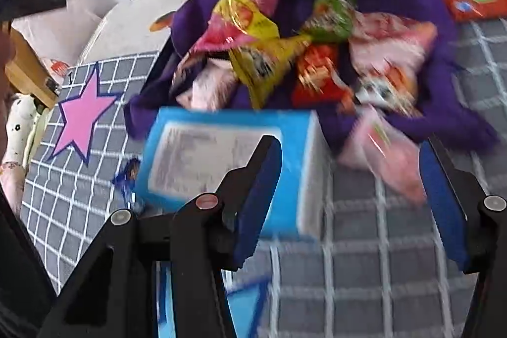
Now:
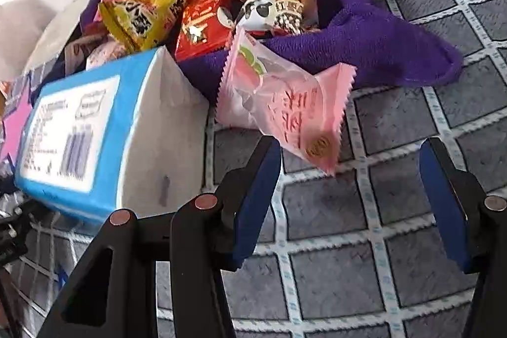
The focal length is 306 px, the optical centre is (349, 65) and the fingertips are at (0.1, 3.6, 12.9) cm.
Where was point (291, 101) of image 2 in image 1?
[405, 162]
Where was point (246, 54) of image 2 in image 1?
[377, 128]
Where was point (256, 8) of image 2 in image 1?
[379, 91]
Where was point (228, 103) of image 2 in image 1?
[351, 153]
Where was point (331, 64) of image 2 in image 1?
[426, 138]
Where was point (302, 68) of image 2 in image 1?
[410, 139]
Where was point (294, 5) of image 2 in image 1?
[407, 96]
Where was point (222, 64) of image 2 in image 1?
[352, 127]
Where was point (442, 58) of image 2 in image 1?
[486, 136]
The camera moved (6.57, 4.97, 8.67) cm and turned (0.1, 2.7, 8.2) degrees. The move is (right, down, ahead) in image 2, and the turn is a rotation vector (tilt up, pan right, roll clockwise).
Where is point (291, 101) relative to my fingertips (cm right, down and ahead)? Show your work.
Same point in image 1: (405, 162)
Lens distortion: small
With the camera's turn undone = (405, 162) rotated by (-0.1, -2.7, -8.2) degrees = (403, 154)
Parallax in x = 403 − 291 = 112 px
Pixels from centre = 403 − 349 = 54 px
Depth = (focal length × move right − pixels from centre × move ahead) ÷ parallax = (306 × 6.57 − 54 × 8.67) ÷ 112 = (2010.42 − 468.18) ÷ 112 = 1542.24 ÷ 112 = 13.8 cm
Right of the camera = (x − centre x) × depth ÷ focal length = (291 − 349) × 13.8 ÷ 306 = -2.6 cm
Down from the camera = (y − centre y) × depth ÷ focal length = (101 − 65) × 13.8 ÷ 306 = 1.6 cm
Offset = (right, down, depth) − fingertips = (-2.6, 1.6, 13.8) − (0.1, 3.6, 12.9) = (-2.7, -2.0, 0.9) cm
Would closing now pinch that exact spot? maybe
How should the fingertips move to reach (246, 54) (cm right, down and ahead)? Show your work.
Same point in image 1: (377, 128)
Lens distortion: small
With the camera's turn undone = (377, 128) rotated by (-0.1, -2.7, -8.2) degrees = (371, 125)
Parallax in x = 371 − 246 = 125 px
Pixels from centre = 371 − 349 = 22 px
Depth = (focal length × move right − pixels from centre × move ahead) ÷ parallax = (306 × 6.57 − 22 × 8.67) ÷ 125 = (2010.42 − 190.74) ÷ 125 = 1819.68 ÷ 125 = 14.6 cm
Right of the camera ≈ -5.1 cm
Down from the camera ≈ -0.5 cm
Offset = (right, down, depth) − fingertips = (-5.1, -0.5, 14.6) − (0.1, 3.6, 12.9) = (-5.2, -4.1, 1.7) cm
Would closing now pinch that exact spot? no
